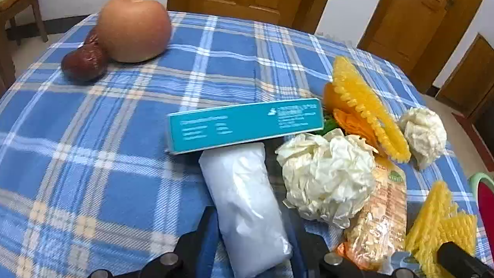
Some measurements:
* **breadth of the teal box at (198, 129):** 19 mm
